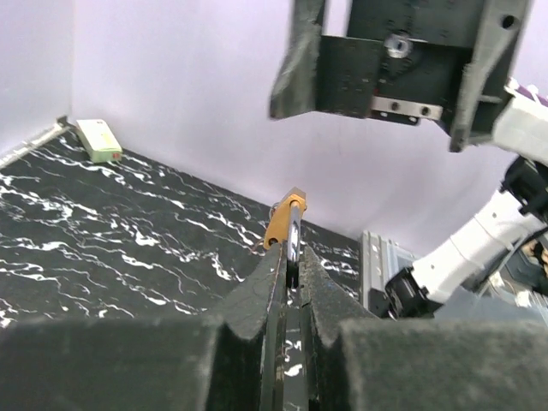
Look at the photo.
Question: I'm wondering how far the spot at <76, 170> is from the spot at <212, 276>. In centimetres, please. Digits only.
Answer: 35.3

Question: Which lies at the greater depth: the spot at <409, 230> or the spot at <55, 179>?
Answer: spot at <409, 230>

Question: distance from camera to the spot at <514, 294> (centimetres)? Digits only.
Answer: 91.3

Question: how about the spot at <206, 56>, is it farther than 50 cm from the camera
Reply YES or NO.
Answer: YES

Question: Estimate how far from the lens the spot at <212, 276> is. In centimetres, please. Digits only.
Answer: 65.3

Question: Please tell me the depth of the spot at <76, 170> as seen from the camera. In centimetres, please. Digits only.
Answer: 74.9

